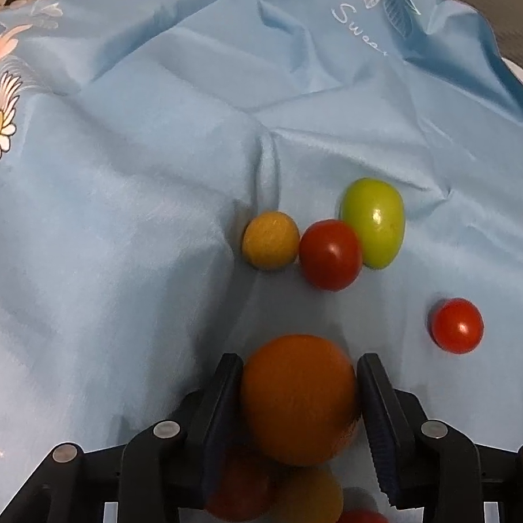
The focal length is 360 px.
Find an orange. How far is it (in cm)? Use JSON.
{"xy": [300, 413], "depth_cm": 9.5}
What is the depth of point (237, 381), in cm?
10.4
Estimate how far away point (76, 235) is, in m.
0.128
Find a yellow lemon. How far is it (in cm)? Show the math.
Position in the image: (272, 237)
Edges: (270, 211), (270, 270)
Span in the image = 270 - 211 = 59 px
True span: about 2.5 cm
Distance = focal length * true span / span in the image = 360 * 2.5 / 59 = 15.3 cm
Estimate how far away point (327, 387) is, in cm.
10.0
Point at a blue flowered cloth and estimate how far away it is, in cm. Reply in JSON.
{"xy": [48, 211], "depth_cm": 13.0}
